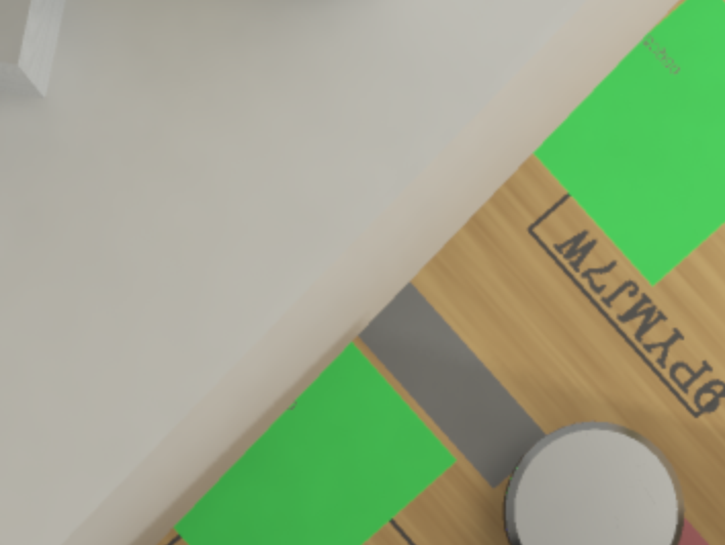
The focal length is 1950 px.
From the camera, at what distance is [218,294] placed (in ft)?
2.266

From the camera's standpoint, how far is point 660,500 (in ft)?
2.980

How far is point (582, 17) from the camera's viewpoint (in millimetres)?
728

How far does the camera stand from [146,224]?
2.279 ft
